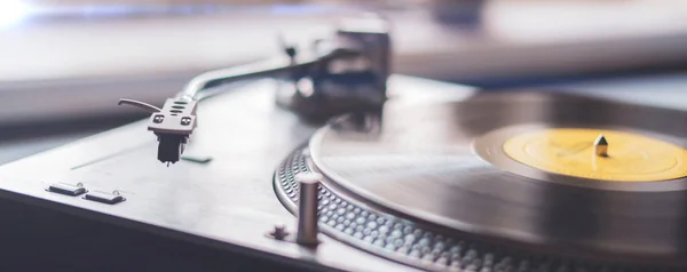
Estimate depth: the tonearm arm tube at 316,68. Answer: Seen from the camera, the tonearm arm tube at 316,68 lies at a depth of 628 mm.
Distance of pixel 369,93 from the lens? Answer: Looking through the camera, pixel 369,93 is about 642 mm away.
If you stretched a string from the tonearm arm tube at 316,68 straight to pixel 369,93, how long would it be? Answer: The tonearm arm tube at 316,68 and pixel 369,93 sit about 36 mm from each other.
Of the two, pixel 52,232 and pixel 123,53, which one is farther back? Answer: Checking pixel 52,232 against pixel 123,53, the farther from the camera turns out to be pixel 123,53.
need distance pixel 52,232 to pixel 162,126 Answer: The direct distance between pixel 52,232 and pixel 162,126 works out to 61 mm.
